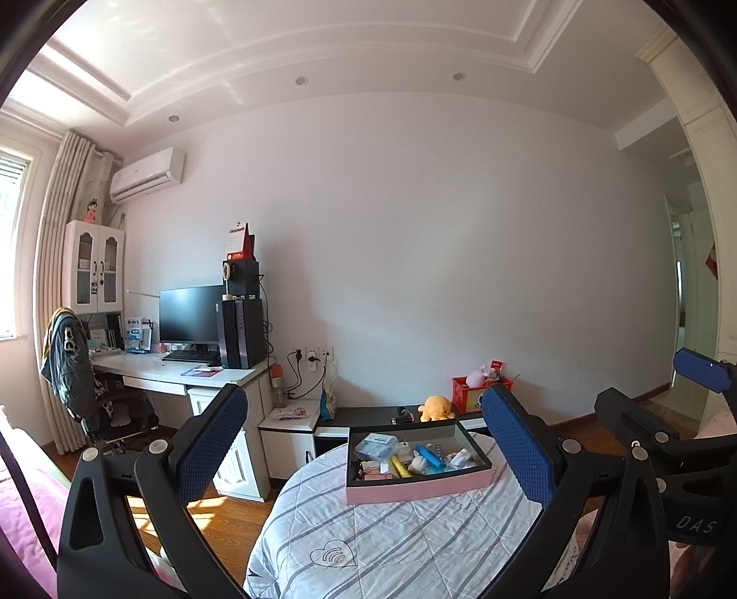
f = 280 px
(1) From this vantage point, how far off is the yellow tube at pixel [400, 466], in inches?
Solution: Around 19.7 inches.
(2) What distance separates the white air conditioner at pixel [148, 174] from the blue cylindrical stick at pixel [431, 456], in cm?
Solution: Around 249.9 centimeters.
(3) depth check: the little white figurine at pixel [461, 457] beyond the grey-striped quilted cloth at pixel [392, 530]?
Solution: Yes.
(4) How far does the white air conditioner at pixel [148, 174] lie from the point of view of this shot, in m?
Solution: Around 1.580 meters.
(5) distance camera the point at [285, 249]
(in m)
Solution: Around 1.712 meters.
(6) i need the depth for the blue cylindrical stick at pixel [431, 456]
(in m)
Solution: Around 0.509 meters.
